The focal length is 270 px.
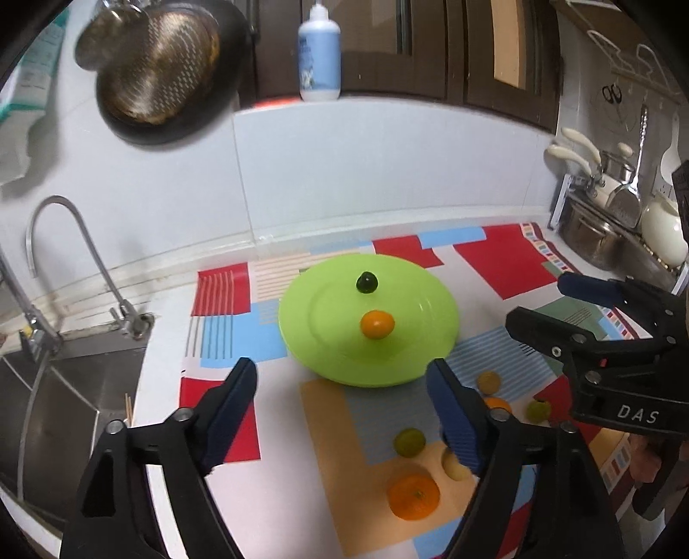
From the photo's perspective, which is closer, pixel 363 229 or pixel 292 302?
pixel 292 302

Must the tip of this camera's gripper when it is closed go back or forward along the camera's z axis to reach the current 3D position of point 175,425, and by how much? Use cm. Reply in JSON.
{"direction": "back", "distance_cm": 6.8}

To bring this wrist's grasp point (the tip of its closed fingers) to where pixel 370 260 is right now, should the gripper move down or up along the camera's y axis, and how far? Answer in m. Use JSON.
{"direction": "up", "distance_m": 0.082}

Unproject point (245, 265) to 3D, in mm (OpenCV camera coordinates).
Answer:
(-150, -42, 392)

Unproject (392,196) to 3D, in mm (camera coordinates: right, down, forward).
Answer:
(84, -159, 413)

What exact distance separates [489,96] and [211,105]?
20.21 inches

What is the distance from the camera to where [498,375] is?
23.0cm

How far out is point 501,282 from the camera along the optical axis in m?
0.373

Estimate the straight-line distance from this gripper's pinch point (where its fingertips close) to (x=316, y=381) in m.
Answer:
0.146

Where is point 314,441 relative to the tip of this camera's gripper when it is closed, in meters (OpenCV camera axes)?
(-0.025, 0.102, 0.082)

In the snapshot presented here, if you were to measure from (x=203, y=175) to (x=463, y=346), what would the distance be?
410 millimetres

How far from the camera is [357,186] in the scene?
38.8cm

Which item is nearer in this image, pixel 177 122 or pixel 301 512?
pixel 301 512

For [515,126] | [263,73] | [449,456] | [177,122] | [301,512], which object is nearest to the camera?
[301,512]

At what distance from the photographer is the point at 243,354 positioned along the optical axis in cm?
28.7

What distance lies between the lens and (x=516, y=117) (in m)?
0.403

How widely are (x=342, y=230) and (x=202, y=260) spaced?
9.17 inches

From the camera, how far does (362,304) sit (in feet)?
1.112

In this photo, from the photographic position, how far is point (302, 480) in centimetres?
18.3

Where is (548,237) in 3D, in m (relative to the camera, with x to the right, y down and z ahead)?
(0.509, -0.135, 0.494)

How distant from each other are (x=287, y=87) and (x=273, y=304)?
334 mm

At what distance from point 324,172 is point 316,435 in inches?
13.38

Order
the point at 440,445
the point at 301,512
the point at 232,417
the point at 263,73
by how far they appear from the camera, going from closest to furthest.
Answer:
the point at 232,417
the point at 301,512
the point at 440,445
the point at 263,73

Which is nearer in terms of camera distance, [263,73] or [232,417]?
[232,417]

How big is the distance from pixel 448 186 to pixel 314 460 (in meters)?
0.462

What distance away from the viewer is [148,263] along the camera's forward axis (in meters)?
0.359

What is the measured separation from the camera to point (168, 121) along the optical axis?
220mm
